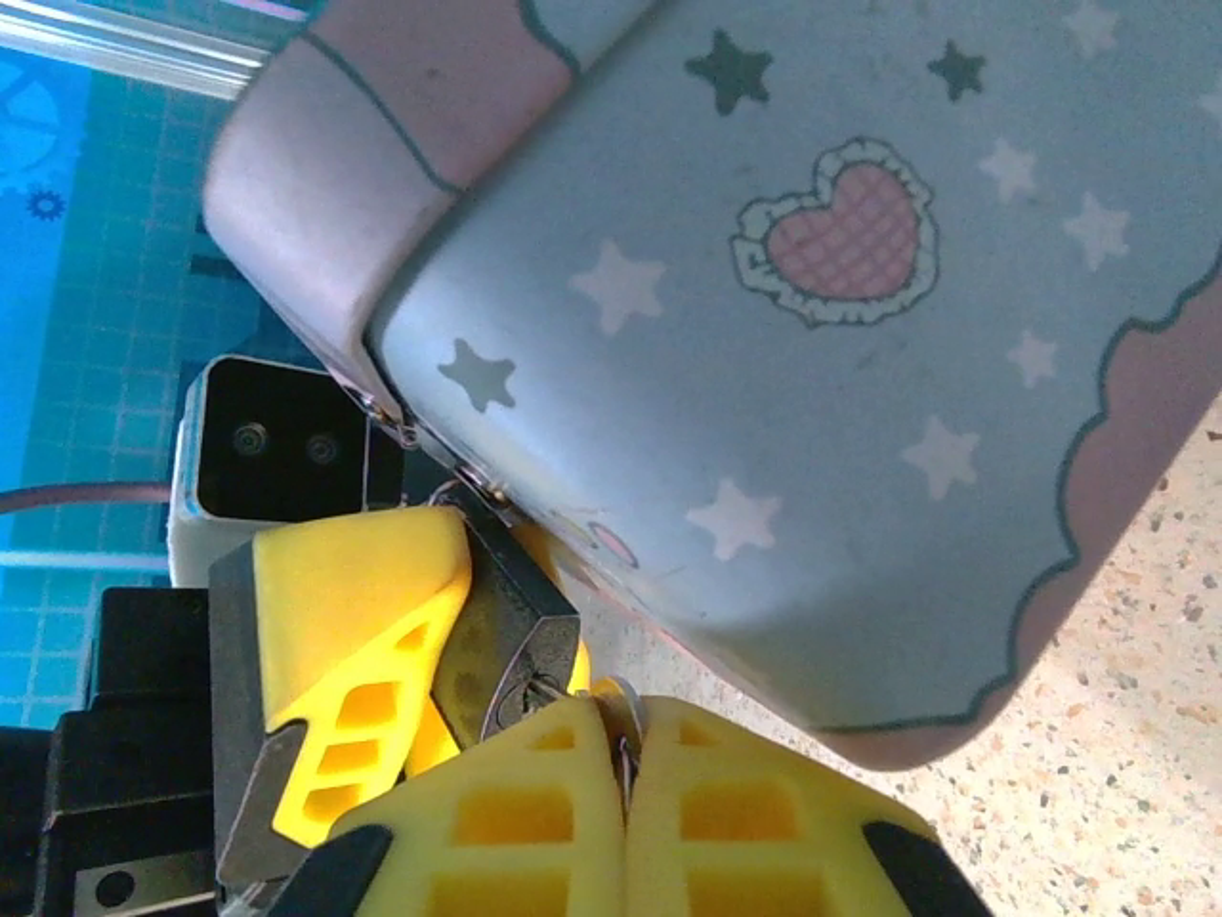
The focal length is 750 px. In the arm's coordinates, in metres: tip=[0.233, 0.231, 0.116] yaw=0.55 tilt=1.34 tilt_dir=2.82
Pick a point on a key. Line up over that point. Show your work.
Key: at (623, 717)
Where the gripper would land: (1199, 743)
Error right in the picture ≈ 0.010 m (measured parallel to the ground, though from here the point appears left of the landing spot)
Error up in the picture ≈ 0.002 m
Picture right, in the arm's axes = (cos(yaw), sin(yaw)) = (cos(0.55), sin(0.55)) = (0.853, 0.523)
Picture up, in the arm's axes = (-sin(yaw), cos(yaw)) = (-0.523, 0.853)
Move = error right · picture right + error up · picture up = 0.010 · (0.853, 0.523) + 0.002 · (-0.523, 0.853) = (0.007, 0.007) m
New position = tip + move = (0.233, 0.231) + (0.007, 0.007) = (0.240, 0.238) m
Distance to move = √(0.007² + 0.007²) = 0.010 m
Lined up already (within 0.02 m)? 0.010 < 0.02, so yes
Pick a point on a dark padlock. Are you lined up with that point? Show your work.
Dark padlock: at (512, 640)
Where the gripper would land: (1199, 743)
Error right in the picture ≈ -0.019 m
Error up in the picture ≈ 0.015 m
Picture right, in the arm's axes = (cos(yaw), sin(yaw)) = (cos(0.55), sin(0.55)) = (0.853, 0.523)
Picture up, in the arm's axes = (-sin(yaw), cos(yaw)) = (-0.523, 0.853)
Move = error right · picture right + error up · picture up = -0.019 · (0.853, 0.523) + 0.015 · (-0.523, 0.853) = (-0.024, 0.003) m
New position = tip + move = (0.233, 0.231) + (-0.024, 0.003) = (0.209, 0.234) m
Distance to move = √((-0.024)² + 0.003²) = 0.024 m
Lined up (within 0.02 m)? 0.024 ≥ 0.02, so no
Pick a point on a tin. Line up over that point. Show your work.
Tin: at (802, 344)
Where the gripper would land: (1199, 743)
Error right in the picture ≈ 0.053 m (measured parallel to the ground, though from here the point appears left of the landing spot)
Error up in the picture ≈ 0.026 m
Picture right, in the arm's axes = (cos(yaw), sin(yaw)) = (cos(0.55), sin(0.55)) = (0.853, 0.523)
Picture up, in the arm's axes = (-sin(yaw), cos(yaw)) = (-0.523, 0.853)
Move = error right · picture right + error up · picture up = 0.053 · (0.853, 0.523) + 0.026 · (-0.523, 0.853) = (0.032, 0.050) m
New position = tip + move = (0.233, 0.231) + (0.032, 0.050) = (0.265, 0.281) m
Distance to move = √(0.032² + 0.050²) = 0.059 m
Lined up already (within 0.02 m)? 0.059 ≥ 0.02, so no
